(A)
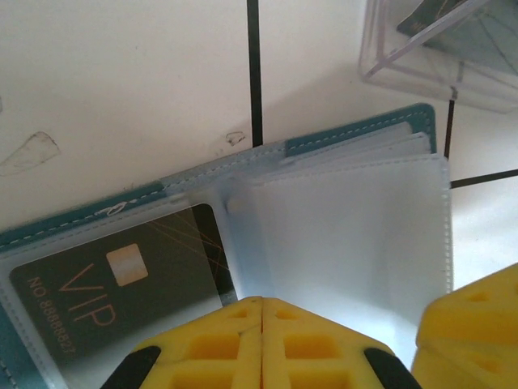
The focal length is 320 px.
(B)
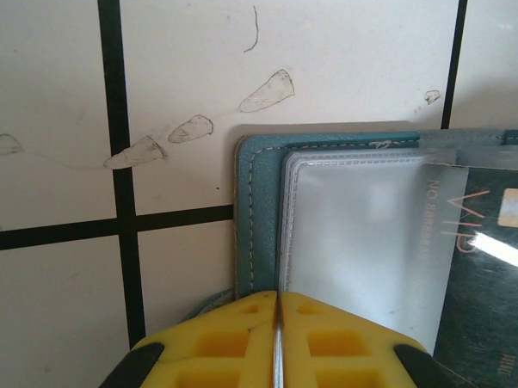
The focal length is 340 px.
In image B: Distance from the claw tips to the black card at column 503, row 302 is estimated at 3 in.
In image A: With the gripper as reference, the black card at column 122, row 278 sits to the left.
